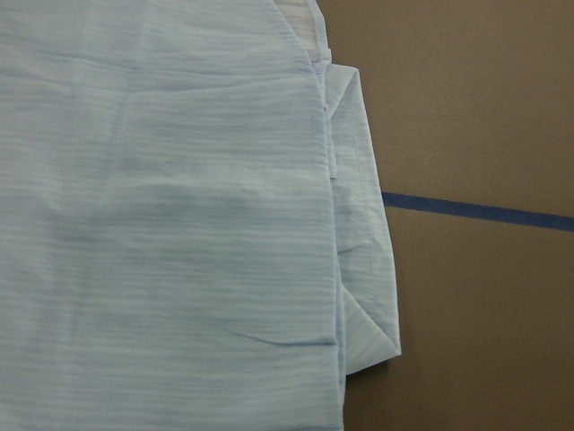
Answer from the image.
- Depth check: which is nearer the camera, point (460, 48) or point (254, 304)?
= point (254, 304)
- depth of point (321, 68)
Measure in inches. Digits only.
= 12.3
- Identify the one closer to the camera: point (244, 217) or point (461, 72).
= point (244, 217)
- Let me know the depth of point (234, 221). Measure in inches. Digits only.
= 10.5
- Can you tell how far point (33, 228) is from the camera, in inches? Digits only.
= 10.6
